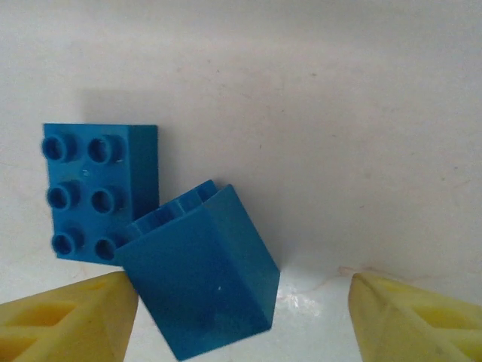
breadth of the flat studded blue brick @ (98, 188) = 3.6 centimetres.
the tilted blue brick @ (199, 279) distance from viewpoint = 8.0 centimetres.
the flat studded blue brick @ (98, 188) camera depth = 9.2 centimetres.
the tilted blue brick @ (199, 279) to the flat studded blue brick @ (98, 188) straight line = 4.3 centimetres.
